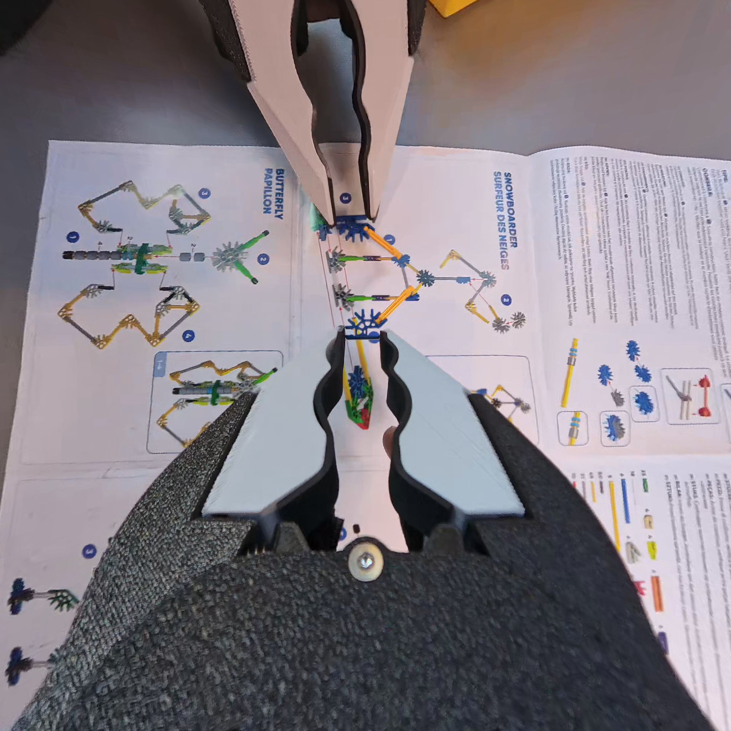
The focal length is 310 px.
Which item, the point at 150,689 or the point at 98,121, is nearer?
the point at 150,689

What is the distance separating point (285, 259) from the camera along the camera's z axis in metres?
0.179

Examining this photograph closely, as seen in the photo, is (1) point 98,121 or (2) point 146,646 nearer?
(2) point 146,646

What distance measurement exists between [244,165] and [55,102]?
120mm

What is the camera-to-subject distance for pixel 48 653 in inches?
5.85

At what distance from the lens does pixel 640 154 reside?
0.655 ft

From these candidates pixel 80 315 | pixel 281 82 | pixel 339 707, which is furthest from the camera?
pixel 80 315

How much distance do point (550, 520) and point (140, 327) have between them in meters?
0.202

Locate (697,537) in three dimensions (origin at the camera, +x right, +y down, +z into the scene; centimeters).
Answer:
(18.4, 9.5, 17.0)

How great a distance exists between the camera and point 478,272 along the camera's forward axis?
0.603 feet

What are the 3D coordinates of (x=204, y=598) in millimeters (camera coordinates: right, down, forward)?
(-25, 36, 47)

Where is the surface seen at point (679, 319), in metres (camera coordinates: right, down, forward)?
(0.191, -0.028, 0.186)

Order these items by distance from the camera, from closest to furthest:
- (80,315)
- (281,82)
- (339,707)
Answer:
(339,707), (281,82), (80,315)

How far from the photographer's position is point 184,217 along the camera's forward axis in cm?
18.0

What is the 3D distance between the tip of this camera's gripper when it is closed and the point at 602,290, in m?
0.151

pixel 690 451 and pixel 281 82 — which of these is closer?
pixel 281 82

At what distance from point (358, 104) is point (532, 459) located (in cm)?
15.4

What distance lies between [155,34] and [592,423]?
0.358 meters

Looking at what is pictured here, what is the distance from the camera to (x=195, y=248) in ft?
0.583

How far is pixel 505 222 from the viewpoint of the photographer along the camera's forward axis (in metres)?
0.189

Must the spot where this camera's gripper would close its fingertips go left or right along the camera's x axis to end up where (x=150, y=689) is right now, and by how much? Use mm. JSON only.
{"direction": "left", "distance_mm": 27}

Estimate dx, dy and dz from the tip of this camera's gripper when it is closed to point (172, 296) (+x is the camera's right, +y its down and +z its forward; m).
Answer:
(-0.109, -0.025, 0.021)

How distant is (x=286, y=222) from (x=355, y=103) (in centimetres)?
7.0

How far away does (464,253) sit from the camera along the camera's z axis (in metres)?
0.185

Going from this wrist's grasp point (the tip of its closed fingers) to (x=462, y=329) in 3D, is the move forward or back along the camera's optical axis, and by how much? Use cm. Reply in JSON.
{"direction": "forward", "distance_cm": 2.6}

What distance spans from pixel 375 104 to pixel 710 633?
0.316 meters

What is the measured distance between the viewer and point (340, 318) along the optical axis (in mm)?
176
